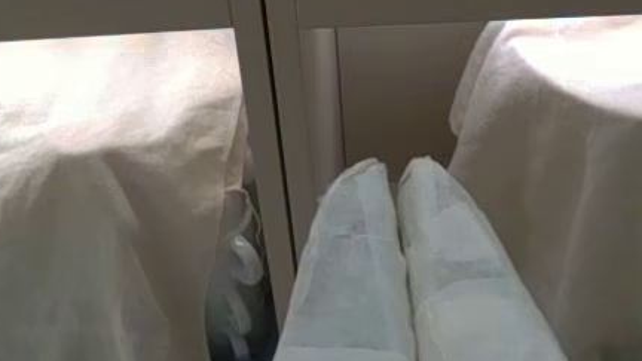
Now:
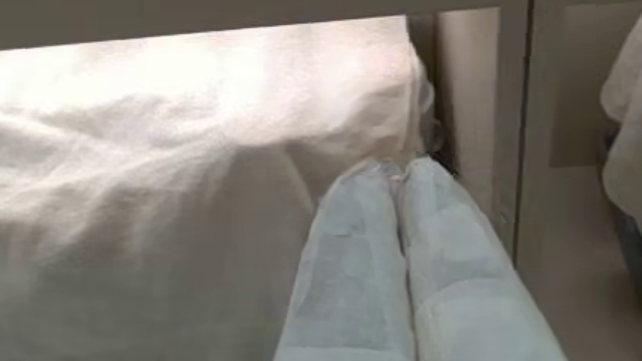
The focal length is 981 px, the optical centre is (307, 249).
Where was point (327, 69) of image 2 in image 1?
[166, 79]
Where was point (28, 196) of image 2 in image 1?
out of view
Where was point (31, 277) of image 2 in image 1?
out of view
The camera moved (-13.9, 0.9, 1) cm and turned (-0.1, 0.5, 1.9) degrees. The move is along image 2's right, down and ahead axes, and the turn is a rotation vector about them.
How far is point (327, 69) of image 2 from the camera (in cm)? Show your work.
In image 1: (166, 79)
Lens distortion: small
Corrected for the turn = (166, 79) rotated by (0.1, -0.5, -1.9) degrees = (152, 82)
Shift in x = 152 - 327 = -175 px
Pixels from centre = 152 - 307 = -155 px
Depth = (focal length × move right - pixels from centre × move ahead) / shift = (981 × (-13.9) - (-155) × 1) / (-175) = (-13635.9 - (-155)) / (-175) = -13480.9 / (-175) = 77.0 cm
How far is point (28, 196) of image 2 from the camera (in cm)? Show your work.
In image 1: out of view, so can't triangulate
Depth by eye ≈ 73.7 cm
